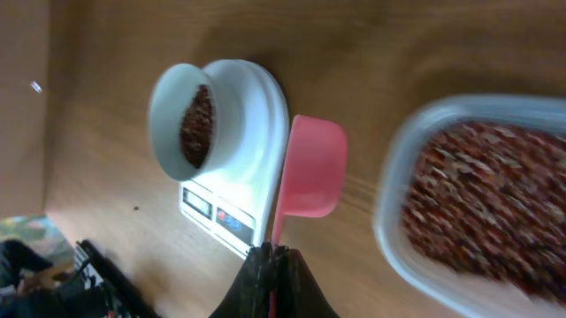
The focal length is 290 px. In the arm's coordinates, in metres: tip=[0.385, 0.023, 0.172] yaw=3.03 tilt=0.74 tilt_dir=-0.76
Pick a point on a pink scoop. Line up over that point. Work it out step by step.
Pink scoop: pixel (311, 177)
Where the gripper would land: (380, 212)
Gap right in the picture ≈ 0.001 m
Gap up in the picture ≈ 0.027 m
Picture right, in the arm's axes = (cos(yaw), sin(yaw)) = (cos(3.03), sin(3.03)) = (-0.994, 0.111)
Picture up, in the arm's axes = (-sin(yaw), cos(yaw)) = (-0.111, -0.994)
Move = gap right * picture right + gap up * picture up = 0.001 * (-0.994, 0.111) + 0.027 * (-0.111, -0.994) = (-0.004, -0.027) m
New position = tip + move = (0.385, 0.023) + (-0.004, -0.027) = (0.381, -0.004) m
Length of the move = sqrt((-0.004)^2 + (-0.027)^2) = 0.027 m
Lined up to begin with (within 0.02 m)? 0.027 >= 0.02, so no
